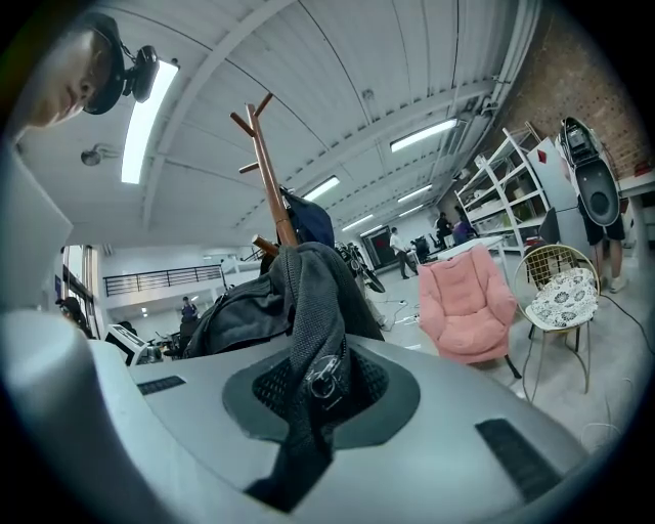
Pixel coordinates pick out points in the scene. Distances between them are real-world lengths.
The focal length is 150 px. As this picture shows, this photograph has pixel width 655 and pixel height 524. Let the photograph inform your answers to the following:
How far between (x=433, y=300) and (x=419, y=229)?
4.877 m

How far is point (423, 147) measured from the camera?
2.678 meters

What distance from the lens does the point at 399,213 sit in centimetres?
502.4

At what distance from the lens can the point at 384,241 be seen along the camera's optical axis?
5.353 m

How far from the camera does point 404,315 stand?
2.361 meters

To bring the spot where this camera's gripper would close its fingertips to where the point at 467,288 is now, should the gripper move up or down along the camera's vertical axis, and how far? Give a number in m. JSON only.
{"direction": "down", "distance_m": 0.183}

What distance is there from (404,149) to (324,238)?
3627 millimetres

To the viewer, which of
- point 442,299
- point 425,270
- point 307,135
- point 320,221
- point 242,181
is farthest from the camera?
point 242,181

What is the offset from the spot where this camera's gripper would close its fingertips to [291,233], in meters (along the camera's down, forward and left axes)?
(-0.108, 0.212, 0.070)

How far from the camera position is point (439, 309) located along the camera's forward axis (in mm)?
1011

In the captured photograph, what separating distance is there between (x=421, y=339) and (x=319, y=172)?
2.865 m

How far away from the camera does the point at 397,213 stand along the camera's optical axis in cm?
503.1

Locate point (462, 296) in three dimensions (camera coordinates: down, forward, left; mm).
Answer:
(304, 1027, -1116)

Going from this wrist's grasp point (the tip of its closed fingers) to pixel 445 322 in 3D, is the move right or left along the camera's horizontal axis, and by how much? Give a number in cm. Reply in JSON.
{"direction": "right", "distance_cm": 90.1}

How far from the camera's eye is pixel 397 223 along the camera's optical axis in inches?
208.03

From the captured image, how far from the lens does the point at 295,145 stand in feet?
6.156

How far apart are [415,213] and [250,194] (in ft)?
17.119

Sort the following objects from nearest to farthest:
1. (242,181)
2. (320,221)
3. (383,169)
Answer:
(320,221)
(242,181)
(383,169)

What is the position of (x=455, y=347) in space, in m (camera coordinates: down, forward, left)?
(0.495, 0.651, -0.723)

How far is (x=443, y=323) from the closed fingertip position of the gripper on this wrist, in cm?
124.0

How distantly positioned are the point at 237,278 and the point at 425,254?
580.8cm

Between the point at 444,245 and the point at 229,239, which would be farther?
the point at 444,245

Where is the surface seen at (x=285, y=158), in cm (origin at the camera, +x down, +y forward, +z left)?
(-153.0, 203.4, 64.1)

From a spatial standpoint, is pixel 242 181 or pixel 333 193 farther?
pixel 333 193

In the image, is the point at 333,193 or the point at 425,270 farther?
the point at 333,193

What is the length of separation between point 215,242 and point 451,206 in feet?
23.944

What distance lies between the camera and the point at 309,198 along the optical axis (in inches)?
108.20
